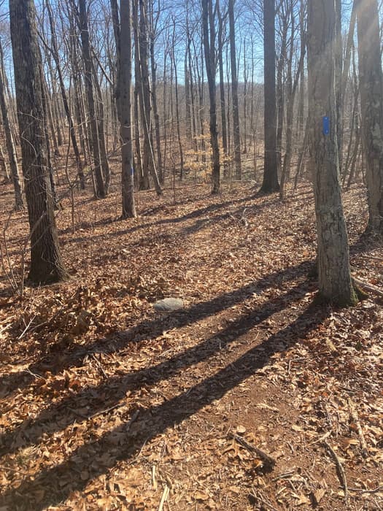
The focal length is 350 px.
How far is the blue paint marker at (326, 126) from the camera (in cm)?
404.7
